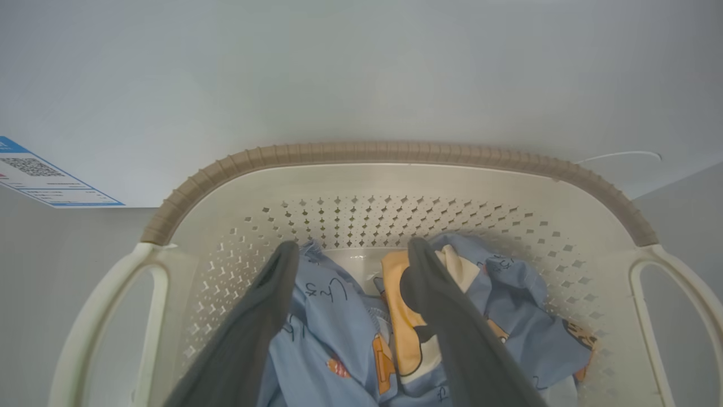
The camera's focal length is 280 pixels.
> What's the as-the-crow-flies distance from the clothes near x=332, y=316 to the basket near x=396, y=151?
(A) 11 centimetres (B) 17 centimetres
A
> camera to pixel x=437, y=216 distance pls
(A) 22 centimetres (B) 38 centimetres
A
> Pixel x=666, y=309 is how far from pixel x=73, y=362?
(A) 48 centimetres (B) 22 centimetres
A
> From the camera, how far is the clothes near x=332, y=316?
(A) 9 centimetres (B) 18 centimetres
B
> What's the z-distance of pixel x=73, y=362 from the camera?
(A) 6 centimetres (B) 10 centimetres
B
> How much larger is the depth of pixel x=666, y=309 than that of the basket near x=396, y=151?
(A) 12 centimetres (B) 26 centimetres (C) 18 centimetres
A
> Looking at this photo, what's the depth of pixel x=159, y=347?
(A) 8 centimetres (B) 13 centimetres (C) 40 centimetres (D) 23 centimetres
B
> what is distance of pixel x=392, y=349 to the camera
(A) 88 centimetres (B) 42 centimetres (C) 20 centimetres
C
